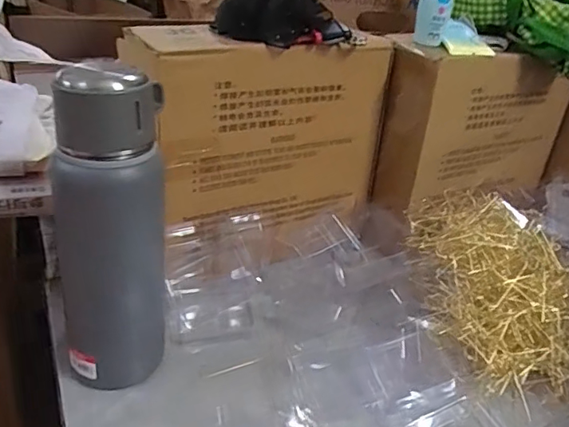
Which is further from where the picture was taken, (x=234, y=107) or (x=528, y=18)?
(x=528, y=18)

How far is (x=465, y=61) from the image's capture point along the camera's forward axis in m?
0.57

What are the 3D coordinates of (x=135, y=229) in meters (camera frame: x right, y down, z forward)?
(-0.119, 0.012, 0.424)

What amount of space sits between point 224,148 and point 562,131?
50.3 centimetres

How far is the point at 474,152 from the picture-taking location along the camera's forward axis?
0.66 m

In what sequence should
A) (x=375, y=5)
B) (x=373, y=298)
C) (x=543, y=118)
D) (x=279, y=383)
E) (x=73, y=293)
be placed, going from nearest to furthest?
(x=73, y=293) < (x=279, y=383) < (x=373, y=298) < (x=543, y=118) < (x=375, y=5)

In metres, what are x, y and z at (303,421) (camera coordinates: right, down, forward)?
(0.017, 0.179, 0.462)

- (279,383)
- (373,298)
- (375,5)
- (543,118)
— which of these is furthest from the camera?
(375,5)

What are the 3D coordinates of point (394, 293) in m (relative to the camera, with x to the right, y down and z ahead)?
(0.116, 0.083, 0.544)

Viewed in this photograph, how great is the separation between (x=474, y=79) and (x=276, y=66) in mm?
240

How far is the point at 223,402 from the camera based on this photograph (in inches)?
18.83

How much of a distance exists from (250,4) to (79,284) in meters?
0.31

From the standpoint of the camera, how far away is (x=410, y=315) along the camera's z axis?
52.8 centimetres

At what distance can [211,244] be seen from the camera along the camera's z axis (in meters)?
0.59

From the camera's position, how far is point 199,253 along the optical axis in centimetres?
58.0

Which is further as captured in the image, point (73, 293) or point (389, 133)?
point (389, 133)

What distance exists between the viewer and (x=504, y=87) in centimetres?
62.4

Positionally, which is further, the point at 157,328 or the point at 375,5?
the point at 375,5

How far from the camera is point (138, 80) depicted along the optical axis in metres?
0.37

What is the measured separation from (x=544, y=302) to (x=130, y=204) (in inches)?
15.59

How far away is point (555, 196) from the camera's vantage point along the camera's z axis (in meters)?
0.68

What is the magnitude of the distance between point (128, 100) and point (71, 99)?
38 mm

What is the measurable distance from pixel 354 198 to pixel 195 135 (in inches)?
9.73
